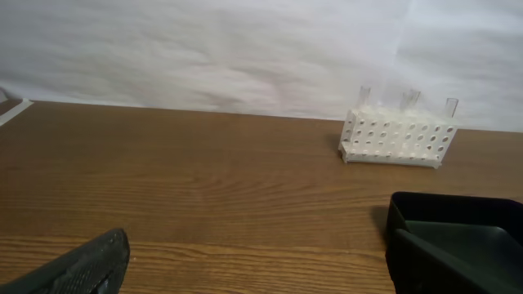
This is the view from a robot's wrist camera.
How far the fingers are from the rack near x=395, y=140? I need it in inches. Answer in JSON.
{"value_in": 17.3}
